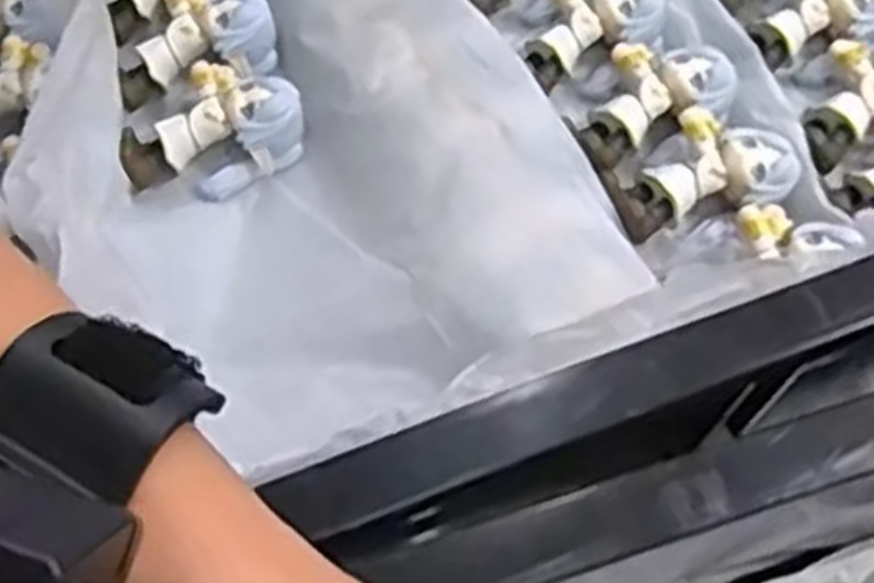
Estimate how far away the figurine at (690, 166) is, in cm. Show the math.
Edges: (608, 195), (789, 143)
Real size: about 6.1 cm
Size in pixels = sqrt((789 - 608)^2 + (195 - 143)^2) = 188 px
Focal length: about 1130 px
Depth = focal length * real size / size in pixels = 1130 * 6.1 / 188 = 36.7 cm
